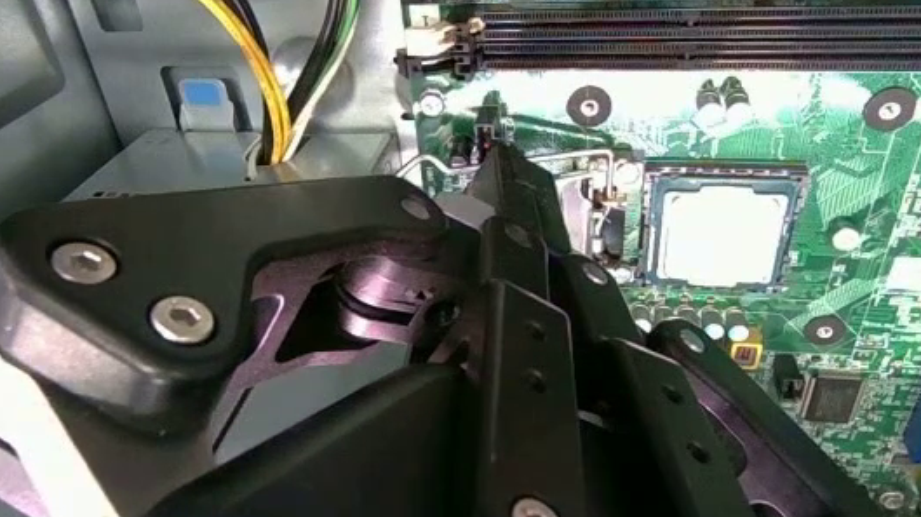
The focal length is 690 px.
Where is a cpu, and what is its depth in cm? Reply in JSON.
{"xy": [719, 232], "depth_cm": 19.6}
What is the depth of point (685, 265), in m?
0.20
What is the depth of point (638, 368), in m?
0.10
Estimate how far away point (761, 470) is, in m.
0.10
